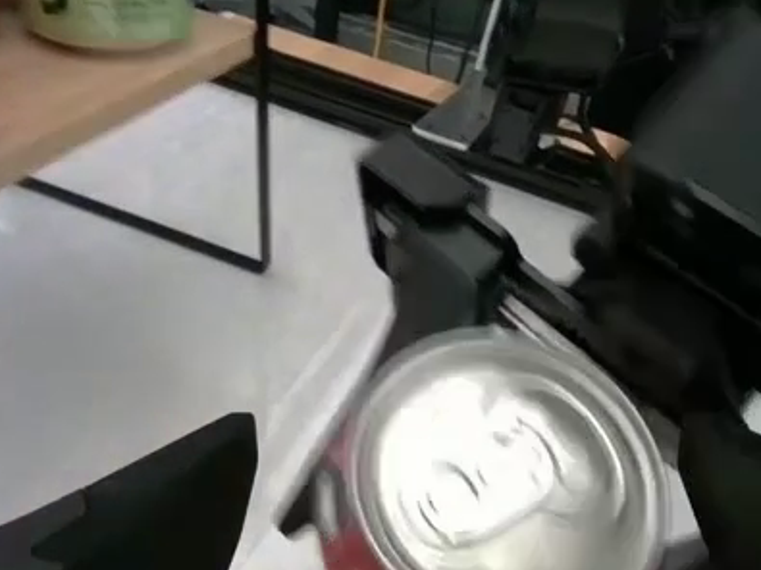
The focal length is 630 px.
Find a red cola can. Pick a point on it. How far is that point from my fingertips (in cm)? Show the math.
Where the fingertips would meet: pixel (463, 438), depth ~ 11.0 cm
Red cola can: pixel (492, 488), depth ~ 10.6 cm
Ahead = object depth - fingertip depth = 10.6 - 11.0 = -0.4 cm
Right of the fingertips ~ 0.5 cm
Down from the fingertips ~ 0.8 cm
Straight-line distance = sqrt(ahead**2 + right**2 + down**2) = sqrt((-0.4)**2 + 0.5**2 + 0.8**2) = 1.0 cm
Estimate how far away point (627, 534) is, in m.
0.103
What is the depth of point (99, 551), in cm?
6.2
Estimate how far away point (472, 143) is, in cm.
52.9
